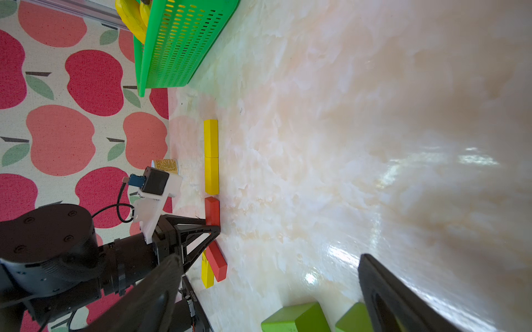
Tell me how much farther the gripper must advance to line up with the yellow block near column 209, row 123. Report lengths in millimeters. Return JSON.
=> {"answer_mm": 244}
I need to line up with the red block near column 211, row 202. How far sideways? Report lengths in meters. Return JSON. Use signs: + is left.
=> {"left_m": 0.095}
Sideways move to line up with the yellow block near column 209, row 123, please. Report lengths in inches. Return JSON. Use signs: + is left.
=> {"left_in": 3.8}
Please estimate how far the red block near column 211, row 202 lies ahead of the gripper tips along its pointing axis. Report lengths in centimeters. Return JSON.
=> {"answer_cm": 19.3}
